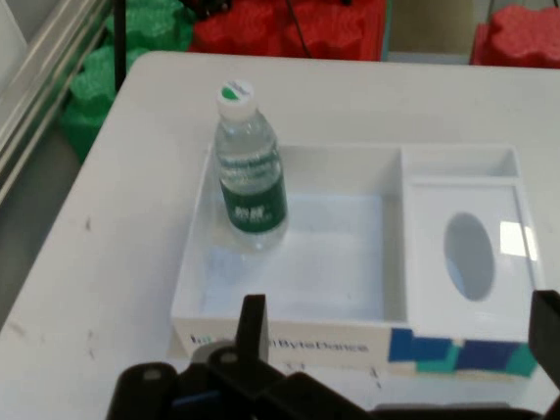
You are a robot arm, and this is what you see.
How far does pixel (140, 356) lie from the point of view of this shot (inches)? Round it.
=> 22
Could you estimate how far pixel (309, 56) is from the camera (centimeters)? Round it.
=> 88
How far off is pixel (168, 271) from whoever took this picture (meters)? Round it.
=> 0.61
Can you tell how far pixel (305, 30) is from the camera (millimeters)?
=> 906
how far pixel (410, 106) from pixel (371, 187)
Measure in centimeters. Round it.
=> 16
